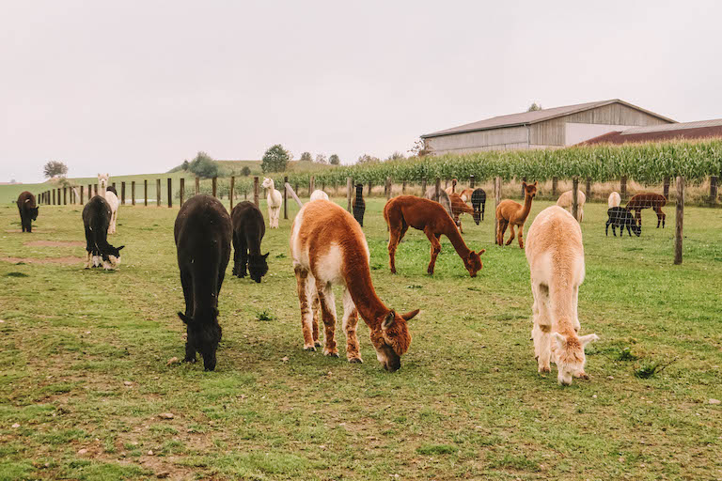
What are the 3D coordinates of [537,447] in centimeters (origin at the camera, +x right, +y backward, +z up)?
(146, -483, -171)

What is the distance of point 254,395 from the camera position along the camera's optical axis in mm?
5969

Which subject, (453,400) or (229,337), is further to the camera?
(229,337)

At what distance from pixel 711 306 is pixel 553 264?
587 centimetres

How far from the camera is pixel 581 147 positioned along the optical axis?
41.4 m

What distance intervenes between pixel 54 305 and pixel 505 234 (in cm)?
1740

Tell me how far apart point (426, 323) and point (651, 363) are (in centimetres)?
344

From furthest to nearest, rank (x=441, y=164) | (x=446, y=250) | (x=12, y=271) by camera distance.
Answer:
(x=441, y=164) > (x=446, y=250) > (x=12, y=271)

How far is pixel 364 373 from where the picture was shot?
675cm

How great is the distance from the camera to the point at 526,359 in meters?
7.55

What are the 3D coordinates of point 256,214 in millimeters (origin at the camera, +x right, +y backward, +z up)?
(-2415, -13461, 596)

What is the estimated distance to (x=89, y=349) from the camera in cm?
736

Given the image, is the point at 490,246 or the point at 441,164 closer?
the point at 490,246

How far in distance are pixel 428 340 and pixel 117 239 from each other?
621 inches

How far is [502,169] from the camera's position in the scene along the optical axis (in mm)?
42875

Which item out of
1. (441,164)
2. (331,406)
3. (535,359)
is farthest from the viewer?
(441,164)

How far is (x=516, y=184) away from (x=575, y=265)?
3514 centimetres

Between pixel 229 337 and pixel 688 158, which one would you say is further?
pixel 688 158

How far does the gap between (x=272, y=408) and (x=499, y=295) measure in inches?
293

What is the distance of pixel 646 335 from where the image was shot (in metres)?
8.74

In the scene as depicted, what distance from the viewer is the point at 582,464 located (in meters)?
4.55

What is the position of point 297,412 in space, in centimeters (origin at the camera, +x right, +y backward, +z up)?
(-60, -549, -162)

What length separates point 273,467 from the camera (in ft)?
14.3
